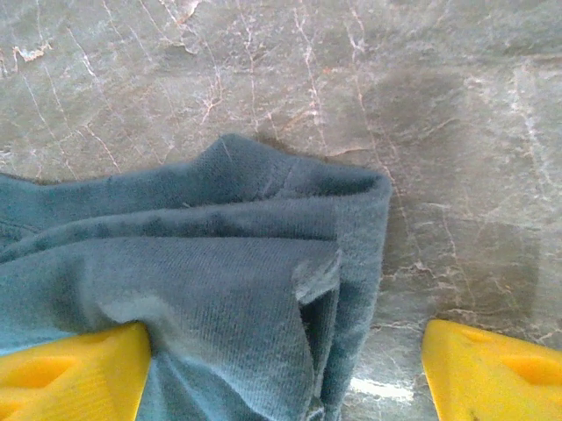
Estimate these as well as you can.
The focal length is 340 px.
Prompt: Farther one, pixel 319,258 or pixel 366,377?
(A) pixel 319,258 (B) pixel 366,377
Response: B

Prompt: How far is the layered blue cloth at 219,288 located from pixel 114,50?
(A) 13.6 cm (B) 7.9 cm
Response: B

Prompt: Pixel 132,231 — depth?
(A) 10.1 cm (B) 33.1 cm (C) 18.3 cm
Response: A

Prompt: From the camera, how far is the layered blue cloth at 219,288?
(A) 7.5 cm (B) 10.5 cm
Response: A

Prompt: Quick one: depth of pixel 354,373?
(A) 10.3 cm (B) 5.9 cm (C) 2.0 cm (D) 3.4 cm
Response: A

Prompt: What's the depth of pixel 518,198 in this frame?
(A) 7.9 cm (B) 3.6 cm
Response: A

